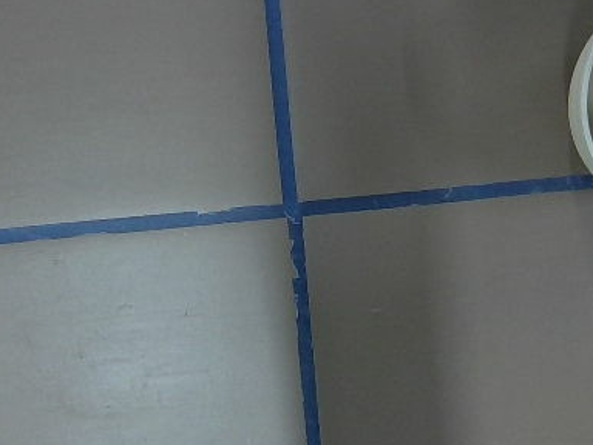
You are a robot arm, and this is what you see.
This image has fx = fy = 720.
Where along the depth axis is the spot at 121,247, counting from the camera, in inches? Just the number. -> 18.6
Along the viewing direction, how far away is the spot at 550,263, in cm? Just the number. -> 48.9
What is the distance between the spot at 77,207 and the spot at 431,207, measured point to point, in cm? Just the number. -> 23.4
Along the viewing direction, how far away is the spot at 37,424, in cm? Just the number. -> 48.4
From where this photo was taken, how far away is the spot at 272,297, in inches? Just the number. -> 19.0
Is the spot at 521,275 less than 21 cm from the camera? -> No.
